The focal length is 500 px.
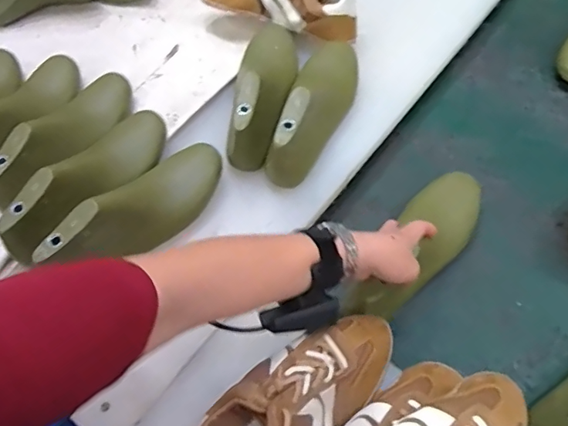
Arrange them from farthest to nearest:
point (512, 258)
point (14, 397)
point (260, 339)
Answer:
1. point (512, 258)
2. point (260, 339)
3. point (14, 397)

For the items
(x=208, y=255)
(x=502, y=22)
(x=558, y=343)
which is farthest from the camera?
(x=502, y=22)

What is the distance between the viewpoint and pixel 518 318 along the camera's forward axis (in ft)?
1.978

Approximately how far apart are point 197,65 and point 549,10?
62.5 centimetres

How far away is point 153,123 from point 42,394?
440 mm

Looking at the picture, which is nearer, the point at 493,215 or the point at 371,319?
the point at 371,319

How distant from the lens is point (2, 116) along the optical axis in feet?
1.967

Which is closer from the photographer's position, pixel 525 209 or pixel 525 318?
pixel 525 318

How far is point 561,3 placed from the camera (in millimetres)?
910

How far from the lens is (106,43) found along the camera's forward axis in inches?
30.98

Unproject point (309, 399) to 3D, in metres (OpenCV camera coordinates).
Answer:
(0.023, 0.170, 0.455)

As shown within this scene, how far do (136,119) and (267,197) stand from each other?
0.201 m

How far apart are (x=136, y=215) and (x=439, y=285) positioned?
37.3 cm

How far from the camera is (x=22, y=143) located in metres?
0.562

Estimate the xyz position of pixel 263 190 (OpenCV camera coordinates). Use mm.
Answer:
(-27, -29, 637)

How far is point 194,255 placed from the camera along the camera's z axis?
0.346 m

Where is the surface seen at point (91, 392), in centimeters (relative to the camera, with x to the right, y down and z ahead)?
(-11.9, 11.1, 29.9)

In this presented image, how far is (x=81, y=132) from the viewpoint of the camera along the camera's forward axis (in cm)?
65.1

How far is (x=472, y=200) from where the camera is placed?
625 mm

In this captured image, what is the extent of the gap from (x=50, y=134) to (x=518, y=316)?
2.007ft

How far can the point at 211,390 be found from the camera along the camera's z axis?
0.503 meters

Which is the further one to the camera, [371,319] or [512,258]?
[512,258]

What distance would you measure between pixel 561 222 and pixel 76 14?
2.642 feet
